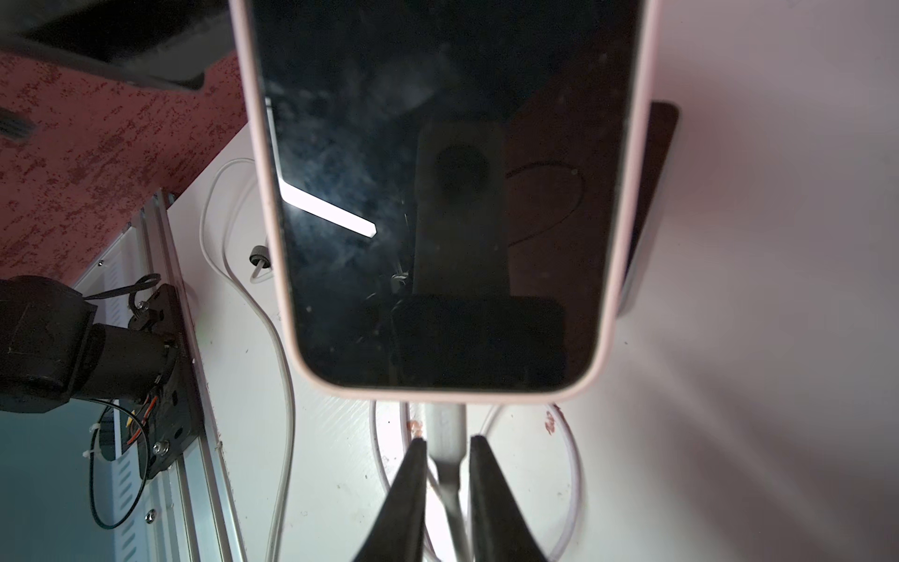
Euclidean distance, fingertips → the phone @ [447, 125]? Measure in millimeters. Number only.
85
